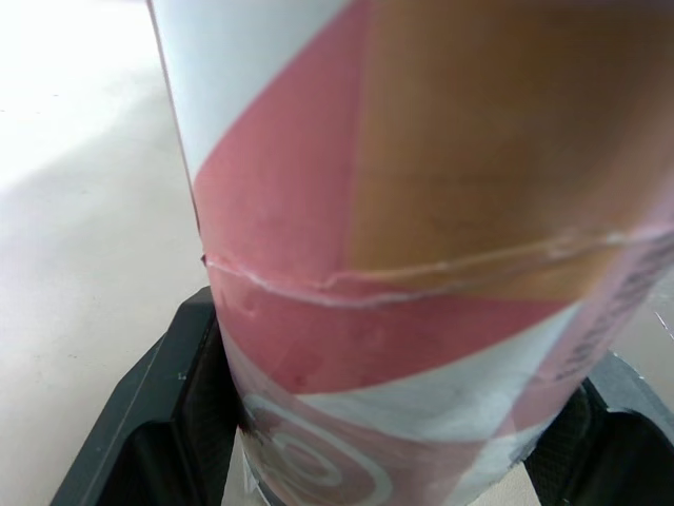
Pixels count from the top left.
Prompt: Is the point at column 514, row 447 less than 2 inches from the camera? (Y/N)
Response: N

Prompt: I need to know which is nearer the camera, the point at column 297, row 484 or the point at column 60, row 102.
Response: the point at column 297, row 484

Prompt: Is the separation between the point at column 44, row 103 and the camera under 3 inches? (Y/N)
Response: N

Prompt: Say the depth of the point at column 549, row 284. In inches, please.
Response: approx. 1.9 inches

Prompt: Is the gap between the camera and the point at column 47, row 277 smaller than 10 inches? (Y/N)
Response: Y

